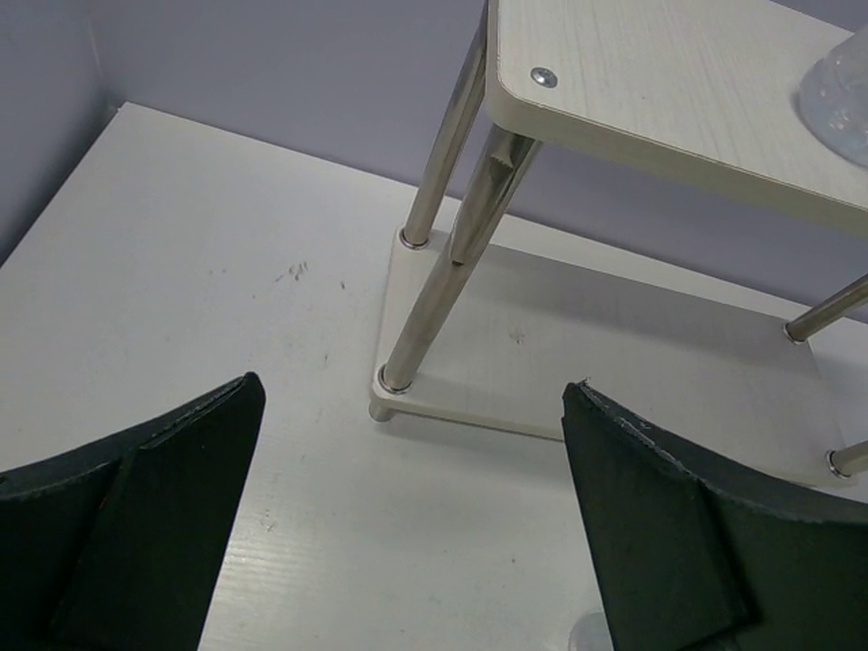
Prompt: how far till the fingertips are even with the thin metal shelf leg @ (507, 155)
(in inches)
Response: 5

